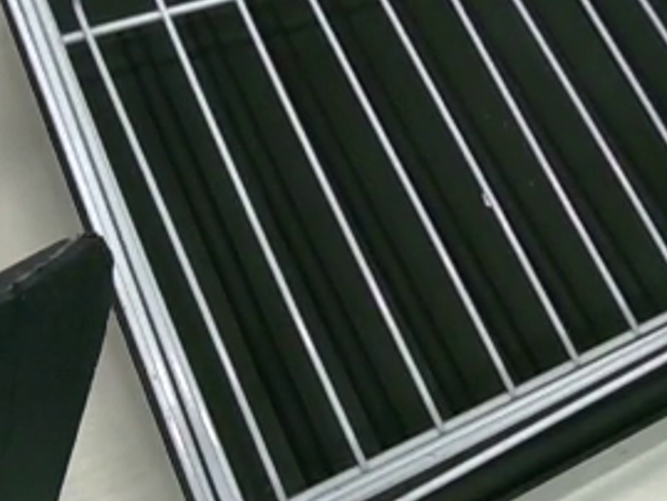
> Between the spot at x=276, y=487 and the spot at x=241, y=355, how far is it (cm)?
4.9 cm
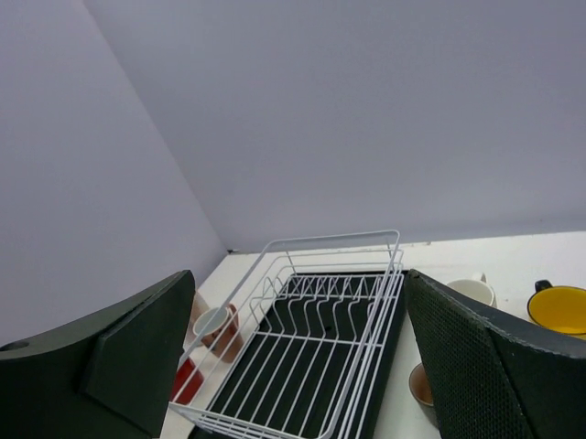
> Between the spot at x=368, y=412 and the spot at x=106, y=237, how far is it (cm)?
74.7 cm
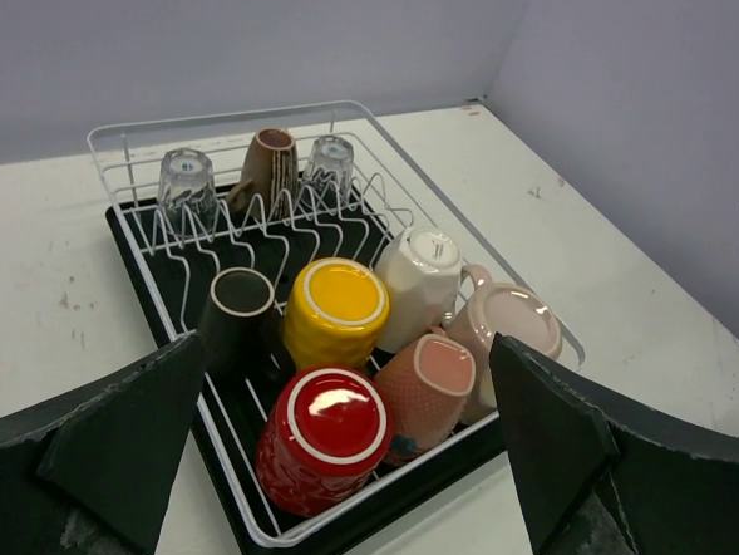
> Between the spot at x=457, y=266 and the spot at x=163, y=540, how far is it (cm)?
32.6 cm
